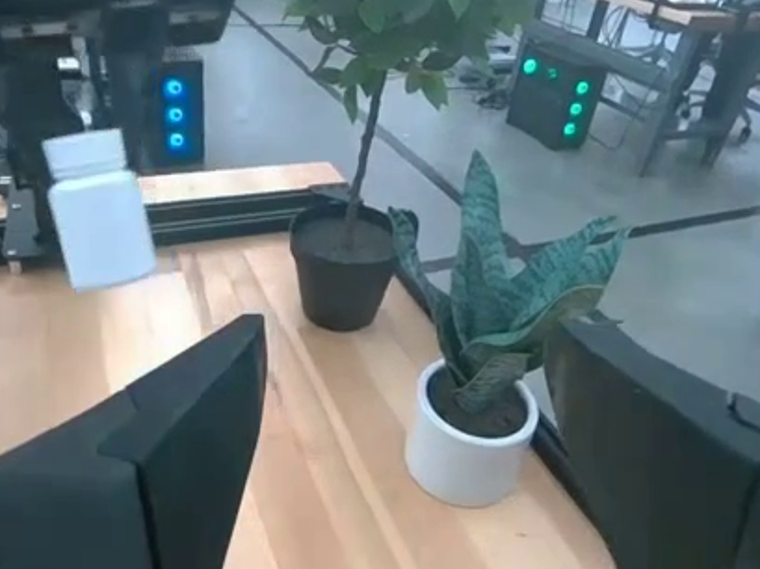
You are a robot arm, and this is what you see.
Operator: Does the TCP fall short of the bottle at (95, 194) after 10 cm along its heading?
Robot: Yes
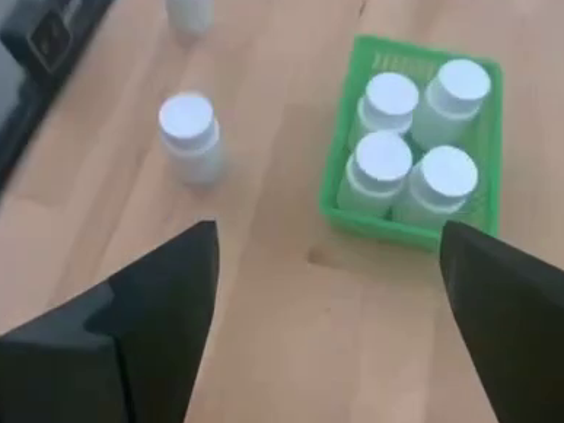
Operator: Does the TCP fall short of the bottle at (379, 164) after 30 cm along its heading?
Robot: No
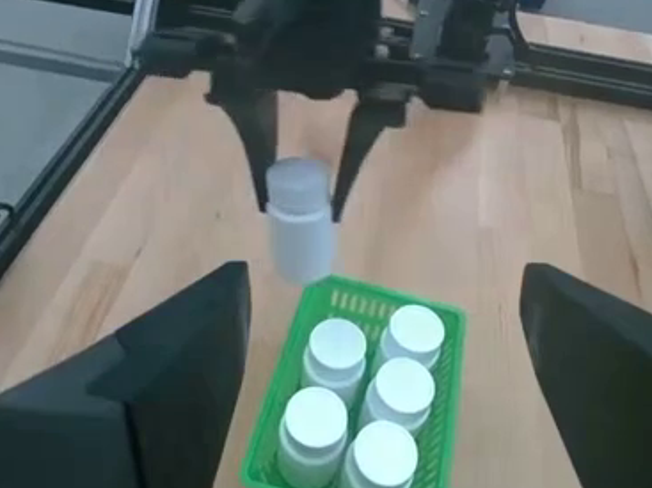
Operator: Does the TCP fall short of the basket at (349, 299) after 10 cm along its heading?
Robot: Yes
